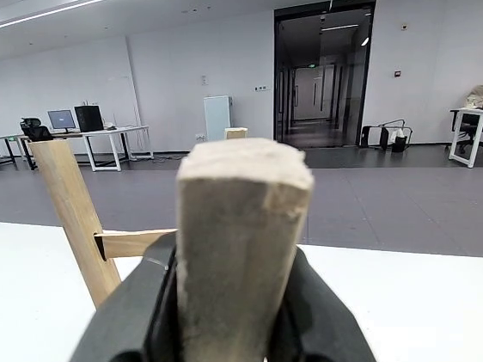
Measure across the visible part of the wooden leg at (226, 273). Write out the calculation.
Physical size ≈ 2.6 cm
Edges: (178, 273), (288, 273)
Apparent size = 288 - 178 = 110 px
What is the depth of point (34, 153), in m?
0.175
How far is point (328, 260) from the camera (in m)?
0.399
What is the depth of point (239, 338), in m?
0.067
